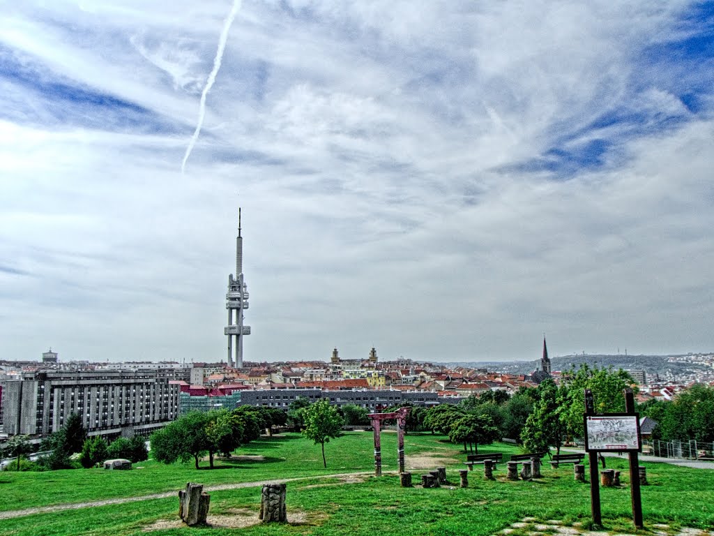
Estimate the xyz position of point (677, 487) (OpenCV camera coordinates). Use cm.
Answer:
(1230, 842, 2184)

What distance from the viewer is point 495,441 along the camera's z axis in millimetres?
70562

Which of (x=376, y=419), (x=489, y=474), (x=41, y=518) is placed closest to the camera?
(x=41, y=518)

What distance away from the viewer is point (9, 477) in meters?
32.1

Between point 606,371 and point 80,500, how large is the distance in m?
26.4

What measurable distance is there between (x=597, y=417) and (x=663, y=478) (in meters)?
12.3

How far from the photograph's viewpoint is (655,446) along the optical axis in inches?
1907

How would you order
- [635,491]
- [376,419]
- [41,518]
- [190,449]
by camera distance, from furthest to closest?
[190,449] > [376,419] > [41,518] > [635,491]

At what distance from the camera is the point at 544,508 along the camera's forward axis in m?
16.3

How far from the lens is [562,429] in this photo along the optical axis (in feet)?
126

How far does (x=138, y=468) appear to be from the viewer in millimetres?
41344

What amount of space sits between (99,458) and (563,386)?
39023mm

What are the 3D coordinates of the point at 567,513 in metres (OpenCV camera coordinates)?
(5.75, 6.70, 15.57)

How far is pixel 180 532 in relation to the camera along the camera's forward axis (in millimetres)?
14695

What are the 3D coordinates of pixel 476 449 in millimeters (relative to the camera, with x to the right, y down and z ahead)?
(11417, 17343, 54344)

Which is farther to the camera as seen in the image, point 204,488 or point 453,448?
point 453,448

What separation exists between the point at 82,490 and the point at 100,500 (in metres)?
3.47

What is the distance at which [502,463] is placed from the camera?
43.8 metres

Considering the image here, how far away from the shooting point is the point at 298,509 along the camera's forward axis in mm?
17375

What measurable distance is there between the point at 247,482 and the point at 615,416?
17078 millimetres

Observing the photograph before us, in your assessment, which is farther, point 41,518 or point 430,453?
point 430,453

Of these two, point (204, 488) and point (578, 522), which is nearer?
point (578, 522)

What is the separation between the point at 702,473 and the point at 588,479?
24.5 feet
